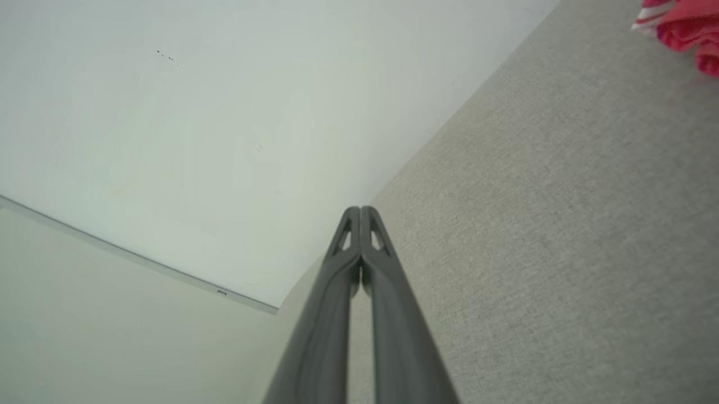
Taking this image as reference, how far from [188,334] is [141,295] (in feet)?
0.701

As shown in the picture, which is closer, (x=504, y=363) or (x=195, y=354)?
(x=504, y=363)

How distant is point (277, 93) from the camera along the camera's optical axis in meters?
0.598

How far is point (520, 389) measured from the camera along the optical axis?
0.157 m

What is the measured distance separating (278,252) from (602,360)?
0.893 metres

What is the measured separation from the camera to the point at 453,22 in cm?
48.6

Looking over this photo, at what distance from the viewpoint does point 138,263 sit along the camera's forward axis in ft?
3.346

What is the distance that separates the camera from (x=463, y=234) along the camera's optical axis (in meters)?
0.253

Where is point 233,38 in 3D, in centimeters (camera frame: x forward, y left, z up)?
(54.2, 24.8, 31.5)

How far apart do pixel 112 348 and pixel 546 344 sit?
114.5cm

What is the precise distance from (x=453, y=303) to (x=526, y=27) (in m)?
0.514

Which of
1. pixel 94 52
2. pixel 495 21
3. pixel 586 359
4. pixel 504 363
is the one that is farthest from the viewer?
pixel 94 52

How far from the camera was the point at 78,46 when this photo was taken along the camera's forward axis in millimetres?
579

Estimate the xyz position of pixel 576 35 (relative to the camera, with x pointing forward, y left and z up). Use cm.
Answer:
(26.1, -21.5, 15.9)

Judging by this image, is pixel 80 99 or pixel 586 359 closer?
pixel 586 359

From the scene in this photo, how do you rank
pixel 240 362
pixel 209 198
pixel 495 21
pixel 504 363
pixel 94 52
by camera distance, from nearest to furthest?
1. pixel 504 363
2. pixel 495 21
3. pixel 94 52
4. pixel 209 198
5. pixel 240 362

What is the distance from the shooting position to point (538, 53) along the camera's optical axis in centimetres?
30.1

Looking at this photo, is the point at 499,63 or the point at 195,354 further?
the point at 195,354

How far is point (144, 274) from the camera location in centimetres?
100.6

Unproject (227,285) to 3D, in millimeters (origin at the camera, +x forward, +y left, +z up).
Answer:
(1085, 520, -355)

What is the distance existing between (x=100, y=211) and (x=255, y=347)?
732mm

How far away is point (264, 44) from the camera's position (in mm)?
542

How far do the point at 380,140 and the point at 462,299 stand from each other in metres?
0.472
